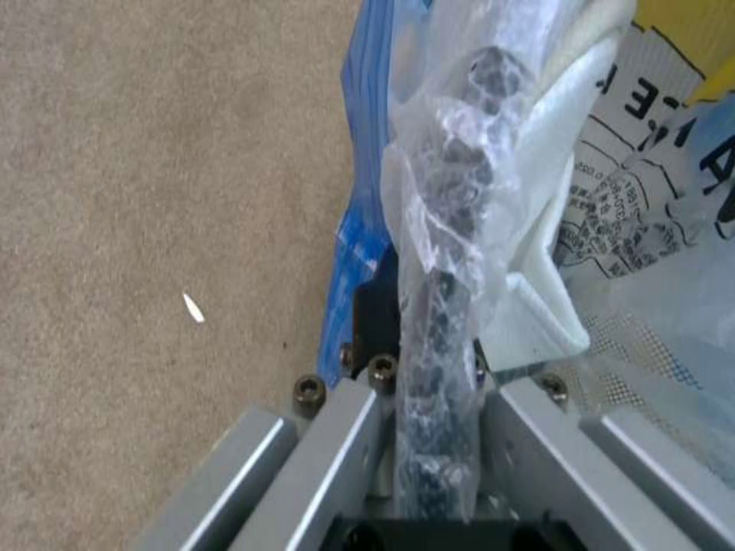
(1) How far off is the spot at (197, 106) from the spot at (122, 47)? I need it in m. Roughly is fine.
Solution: ~0.09 m
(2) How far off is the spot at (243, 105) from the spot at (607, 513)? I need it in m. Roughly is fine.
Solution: ~0.43 m
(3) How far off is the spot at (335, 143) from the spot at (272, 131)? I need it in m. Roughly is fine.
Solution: ~0.07 m
